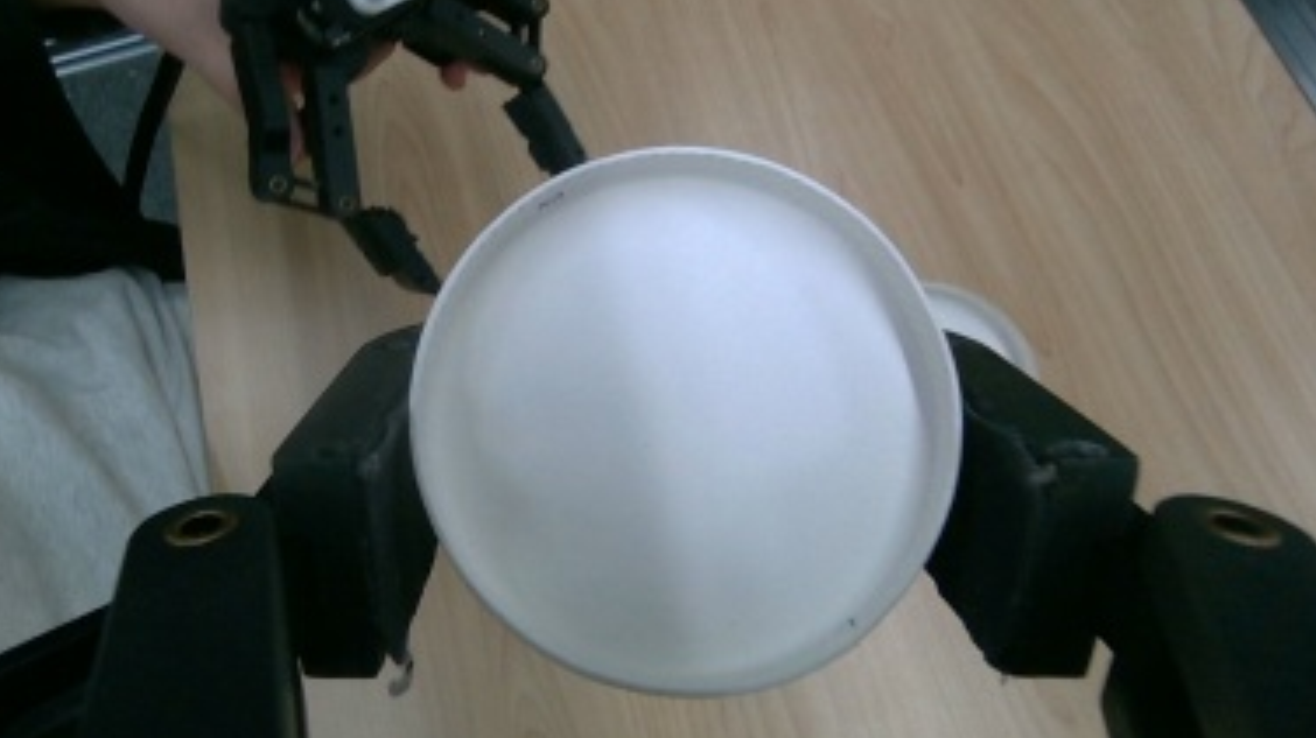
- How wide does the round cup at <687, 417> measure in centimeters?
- 5.4 centimetres
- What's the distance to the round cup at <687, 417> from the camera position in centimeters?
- 7.8 centimetres
